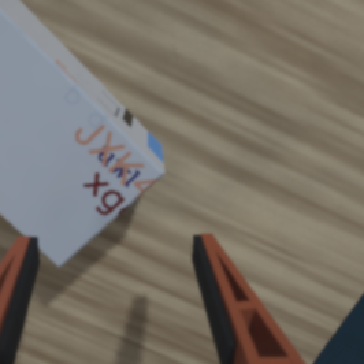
**Question:** need distance the spot at pixel (227,229) to the spot at pixel (314,183)
Report lengths in centimeters.
**Answer:** About 3.7 centimetres apart.

**Question:** How far from the camera would you say the spot at pixel (331,23) is in centimeters?
**Answer:** Somewhere near 14.9 centimetres.

**Question:** Which is farther away in this picture, the spot at pixel (227,229) or the spot at pixel (166,38)?
**Answer:** The more distant is the spot at pixel (227,229).

**Question:** Does the spot at pixel (303,258) lie beyond 8 centimetres of the camera? Reply YES or NO.
**Answer:** YES

